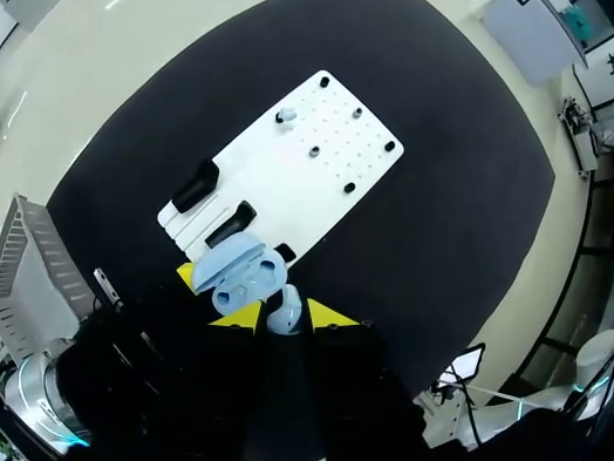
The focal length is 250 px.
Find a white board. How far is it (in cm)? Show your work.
Position in the image: (268, 169)
Edges: (235, 138), (327, 232)
Apparent size = sqrt((327 - 235)^2 + (232 - 138)^2) = 132 px
Physical size ≈ 15.8 cm
Depth = focal length * physical size / apparent size = 250 * 15.8 / 132 = 29.9 cm
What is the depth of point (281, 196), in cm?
28.6
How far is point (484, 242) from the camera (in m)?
0.301
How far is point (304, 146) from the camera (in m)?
0.292
